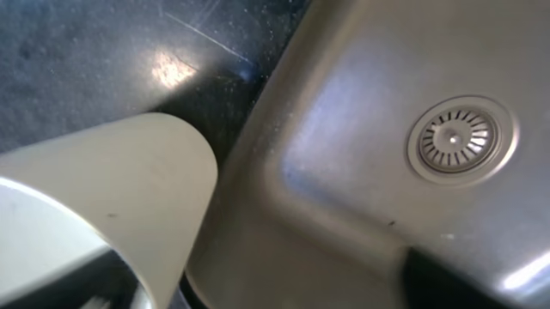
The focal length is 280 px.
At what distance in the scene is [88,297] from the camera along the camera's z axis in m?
0.072

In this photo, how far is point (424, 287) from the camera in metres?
0.089

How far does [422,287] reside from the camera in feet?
0.296
